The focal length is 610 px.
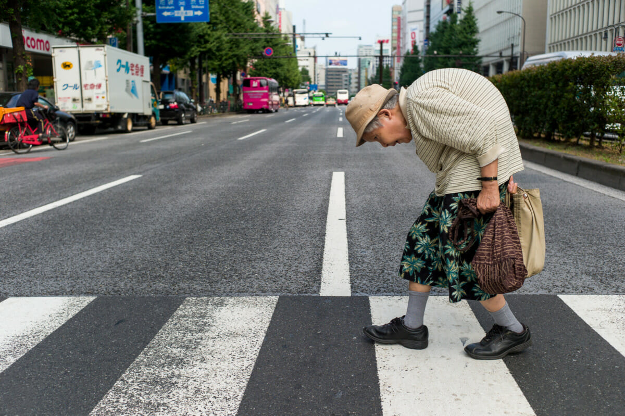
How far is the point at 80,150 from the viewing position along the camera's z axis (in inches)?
579

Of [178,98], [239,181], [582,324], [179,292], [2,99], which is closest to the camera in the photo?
[582,324]

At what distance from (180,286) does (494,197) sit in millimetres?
2206

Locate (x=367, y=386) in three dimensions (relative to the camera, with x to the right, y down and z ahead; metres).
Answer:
(0.23, 0.74, 2.50)

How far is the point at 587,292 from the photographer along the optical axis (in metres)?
3.71

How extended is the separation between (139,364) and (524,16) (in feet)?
233

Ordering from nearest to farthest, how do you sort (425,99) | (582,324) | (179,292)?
(425,99) → (582,324) → (179,292)

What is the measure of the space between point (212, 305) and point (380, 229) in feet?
7.84

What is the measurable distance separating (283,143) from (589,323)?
1343 centimetres

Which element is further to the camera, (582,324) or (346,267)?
(346,267)

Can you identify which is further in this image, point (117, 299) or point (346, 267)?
point (346, 267)

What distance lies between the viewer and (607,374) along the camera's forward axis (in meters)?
2.61

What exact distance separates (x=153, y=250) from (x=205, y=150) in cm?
946

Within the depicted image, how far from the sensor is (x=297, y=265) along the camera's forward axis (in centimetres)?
439

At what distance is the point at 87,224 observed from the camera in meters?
5.91

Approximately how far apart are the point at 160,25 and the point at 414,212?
31161 millimetres

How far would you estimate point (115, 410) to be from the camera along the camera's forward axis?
233 centimetres

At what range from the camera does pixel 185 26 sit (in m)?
34.7

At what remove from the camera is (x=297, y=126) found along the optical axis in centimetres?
2577

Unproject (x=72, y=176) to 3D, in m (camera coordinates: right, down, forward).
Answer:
(-3.76, -0.49, 9.48)

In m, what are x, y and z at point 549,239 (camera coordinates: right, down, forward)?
(2.01, 0.27, 5.14)

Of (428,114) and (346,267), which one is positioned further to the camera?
(346,267)

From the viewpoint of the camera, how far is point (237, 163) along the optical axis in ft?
37.2
